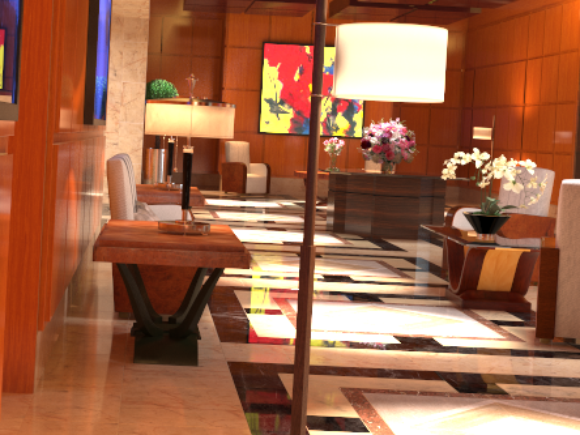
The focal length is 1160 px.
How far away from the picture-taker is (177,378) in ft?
17.3

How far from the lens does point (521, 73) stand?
20801 millimetres

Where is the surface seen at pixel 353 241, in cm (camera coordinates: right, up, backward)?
(69, -25, -1296)

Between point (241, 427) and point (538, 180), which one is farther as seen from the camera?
point (538, 180)

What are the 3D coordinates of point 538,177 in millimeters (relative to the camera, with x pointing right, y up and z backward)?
(2043, 342, -9831)

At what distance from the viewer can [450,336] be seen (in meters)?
6.97

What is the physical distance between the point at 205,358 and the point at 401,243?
292 inches

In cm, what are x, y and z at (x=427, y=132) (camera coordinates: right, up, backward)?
(285, 178, -2454)

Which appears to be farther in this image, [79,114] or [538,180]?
[538,180]

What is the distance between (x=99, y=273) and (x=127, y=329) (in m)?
2.41

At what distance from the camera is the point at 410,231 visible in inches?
534

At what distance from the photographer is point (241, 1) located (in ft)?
62.1

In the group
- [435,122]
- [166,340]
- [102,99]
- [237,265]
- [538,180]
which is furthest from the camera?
[435,122]

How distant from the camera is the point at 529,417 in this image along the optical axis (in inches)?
198

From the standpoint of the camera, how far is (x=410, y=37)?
3038mm

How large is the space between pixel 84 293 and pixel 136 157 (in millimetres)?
9413

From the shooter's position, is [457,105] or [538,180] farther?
[457,105]

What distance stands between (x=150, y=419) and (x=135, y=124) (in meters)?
12.7

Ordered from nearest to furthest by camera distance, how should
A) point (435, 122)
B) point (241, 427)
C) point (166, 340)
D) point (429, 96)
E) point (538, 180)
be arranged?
point (429, 96) < point (241, 427) < point (166, 340) < point (538, 180) < point (435, 122)

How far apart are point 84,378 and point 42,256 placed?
26.5 inches

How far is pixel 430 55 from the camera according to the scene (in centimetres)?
307

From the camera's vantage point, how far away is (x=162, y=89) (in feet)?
62.4

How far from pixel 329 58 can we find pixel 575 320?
1548 centimetres
